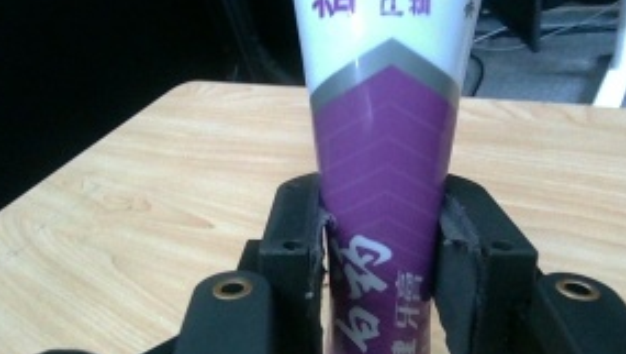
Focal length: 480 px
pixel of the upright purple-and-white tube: <387, 150>
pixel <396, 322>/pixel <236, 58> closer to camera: pixel <396, 322>
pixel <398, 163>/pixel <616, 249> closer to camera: pixel <398, 163>
